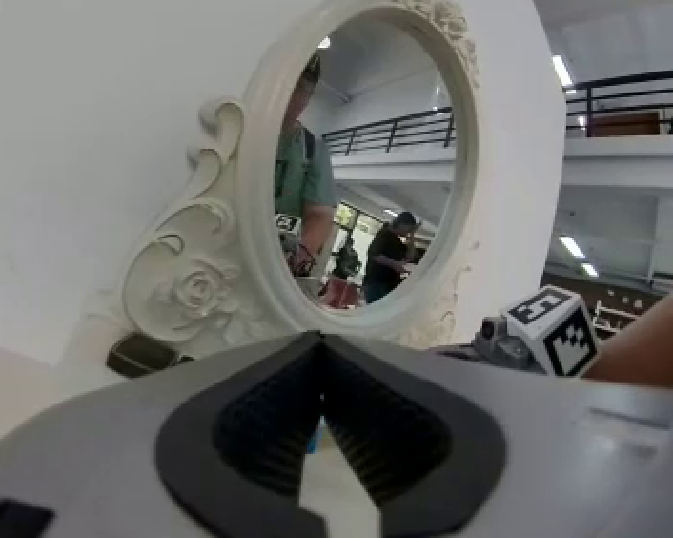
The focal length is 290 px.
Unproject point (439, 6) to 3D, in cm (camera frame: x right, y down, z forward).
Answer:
(22.4, -50.5, 40.7)

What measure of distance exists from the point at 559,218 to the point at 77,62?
5.415 meters

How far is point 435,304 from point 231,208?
480 mm

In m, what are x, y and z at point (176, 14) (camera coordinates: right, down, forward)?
(-0.211, -0.323, 0.245)

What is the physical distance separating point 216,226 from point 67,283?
21.0cm

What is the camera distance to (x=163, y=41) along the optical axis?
0.826 ft

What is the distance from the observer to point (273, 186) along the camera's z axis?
13.92 inches

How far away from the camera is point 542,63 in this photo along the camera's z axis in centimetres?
84.7

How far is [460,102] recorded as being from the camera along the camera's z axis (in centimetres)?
56.7

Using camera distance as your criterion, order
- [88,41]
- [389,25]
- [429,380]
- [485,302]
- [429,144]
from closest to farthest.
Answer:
[429,380] → [88,41] → [389,25] → [429,144] → [485,302]

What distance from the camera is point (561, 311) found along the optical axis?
22.1 cm

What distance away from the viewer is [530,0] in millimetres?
765

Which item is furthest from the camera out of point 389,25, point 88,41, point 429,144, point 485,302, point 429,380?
point 485,302

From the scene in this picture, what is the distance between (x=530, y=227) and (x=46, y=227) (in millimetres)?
1221

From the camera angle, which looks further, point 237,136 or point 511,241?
point 511,241

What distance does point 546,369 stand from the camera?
0.214m

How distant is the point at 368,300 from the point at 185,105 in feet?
1.508

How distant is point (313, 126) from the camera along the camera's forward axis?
406 millimetres

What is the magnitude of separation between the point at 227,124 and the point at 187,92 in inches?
3.08

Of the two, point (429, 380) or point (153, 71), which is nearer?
point (429, 380)

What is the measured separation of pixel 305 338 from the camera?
110 millimetres

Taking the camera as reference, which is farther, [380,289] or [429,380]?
[380,289]

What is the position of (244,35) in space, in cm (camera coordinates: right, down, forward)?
(-12.6, -31.8, 29.9)
